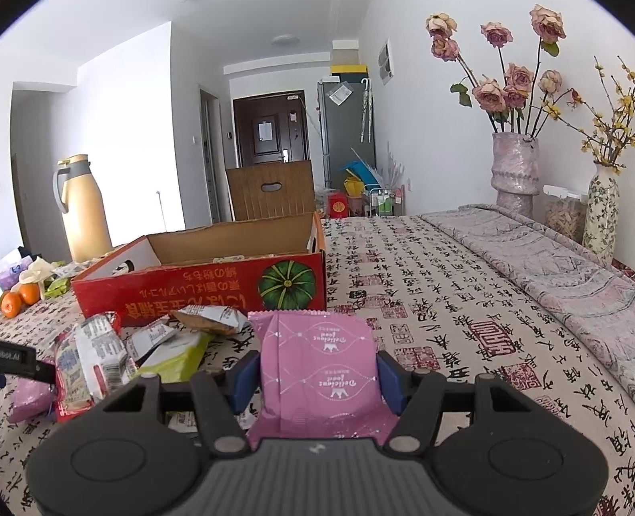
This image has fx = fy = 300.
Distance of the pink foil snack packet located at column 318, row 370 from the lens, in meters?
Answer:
0.118 m
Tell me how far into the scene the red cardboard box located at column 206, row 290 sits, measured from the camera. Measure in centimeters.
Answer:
29.2 cm
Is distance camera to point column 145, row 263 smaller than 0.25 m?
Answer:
no
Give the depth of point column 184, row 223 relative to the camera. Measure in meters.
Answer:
2.771 m
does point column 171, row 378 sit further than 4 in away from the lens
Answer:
yes
